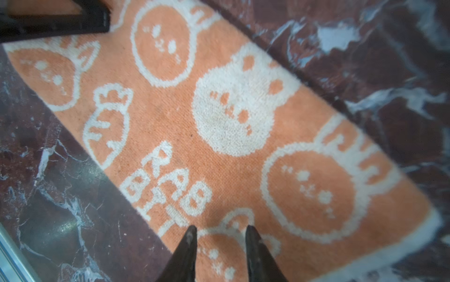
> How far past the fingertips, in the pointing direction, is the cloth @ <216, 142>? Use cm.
3.5
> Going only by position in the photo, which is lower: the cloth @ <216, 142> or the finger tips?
The finger tips
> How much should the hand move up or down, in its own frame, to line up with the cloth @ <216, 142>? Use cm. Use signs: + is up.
3.8
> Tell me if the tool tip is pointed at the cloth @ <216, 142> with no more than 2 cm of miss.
No
